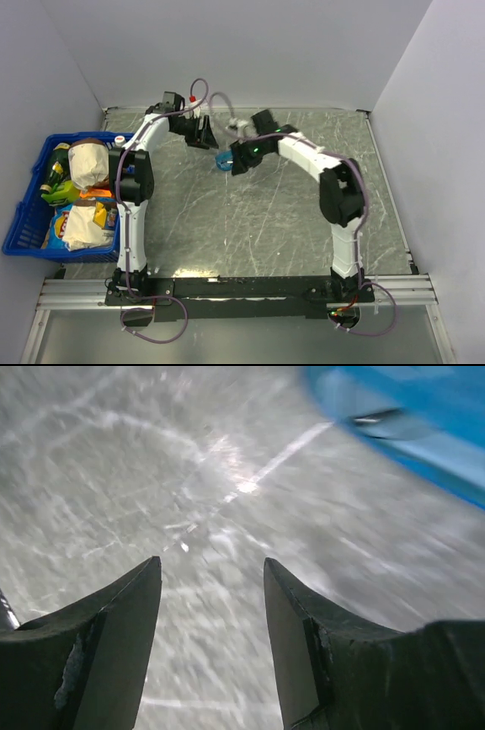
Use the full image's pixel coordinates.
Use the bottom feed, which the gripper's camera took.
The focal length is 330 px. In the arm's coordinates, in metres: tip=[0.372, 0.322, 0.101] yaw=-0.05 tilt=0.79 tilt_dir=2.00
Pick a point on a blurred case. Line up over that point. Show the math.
Blurred case: pixel (419, 393)
Going straight down, the gripper lands at: (271, 529)
Offset right in the image ≈ 0.081 m
Offset up in the image ≈ 0.083 m
Image right, in the arm's axes = (cos(yaw), sin(yaw)) = (cos(-0.05), sin(-0.05)) = (0.999, -0.050)
Image up, in the arm's axes = (-sin(yaw), cos(yaw)) = (0.050, 0.999)
Move = offset right × image right + offset up × image up = 0.081 × (0.999, -0.050) + 0.083 × (0.050, 0.999) = (0.085, 0.079) m
Goal = tip + move = (0.372, 0.322) + (0.085, 0.079) = (0.457, 0.401) m
Length of the move = √(0.085² + 0.079²) = 0.116 m
Lined up to begin with (within 0.02 m)? 0.116 ≥ 0.02, so no
